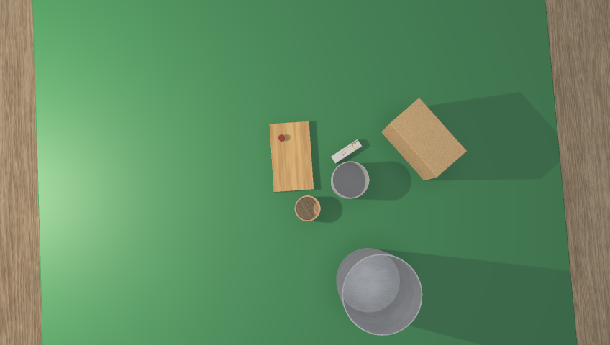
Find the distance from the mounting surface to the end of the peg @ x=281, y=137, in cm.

0.7

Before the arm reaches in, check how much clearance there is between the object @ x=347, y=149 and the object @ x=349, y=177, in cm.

0.7

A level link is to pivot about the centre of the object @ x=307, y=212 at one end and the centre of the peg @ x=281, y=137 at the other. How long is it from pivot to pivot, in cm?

12.1

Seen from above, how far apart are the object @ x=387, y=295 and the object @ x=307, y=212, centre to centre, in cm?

15.2

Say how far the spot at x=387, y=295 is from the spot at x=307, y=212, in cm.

18.5

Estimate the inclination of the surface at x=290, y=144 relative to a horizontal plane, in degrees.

0

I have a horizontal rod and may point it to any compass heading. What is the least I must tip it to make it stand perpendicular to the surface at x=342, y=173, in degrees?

90

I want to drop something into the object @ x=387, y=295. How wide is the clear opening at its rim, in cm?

10.4

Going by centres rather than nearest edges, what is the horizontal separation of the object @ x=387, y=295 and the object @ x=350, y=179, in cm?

16.3

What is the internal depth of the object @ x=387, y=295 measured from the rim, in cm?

15.8

